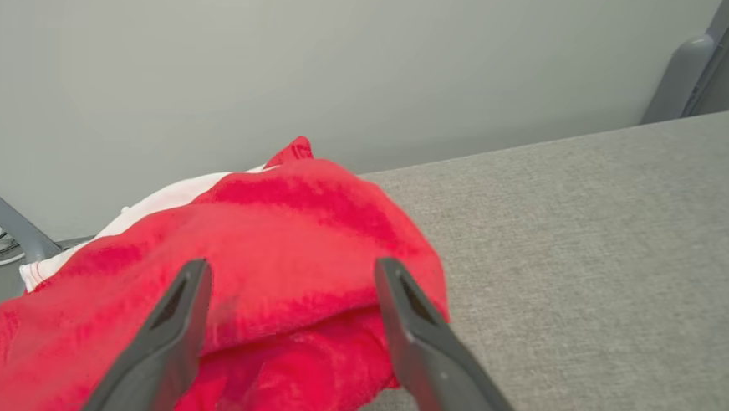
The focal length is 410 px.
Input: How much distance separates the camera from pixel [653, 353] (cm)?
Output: 18.5
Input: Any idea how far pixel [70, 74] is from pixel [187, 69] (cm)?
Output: 13.4
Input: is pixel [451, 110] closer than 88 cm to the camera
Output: yes
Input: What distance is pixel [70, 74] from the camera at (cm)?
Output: 41.2
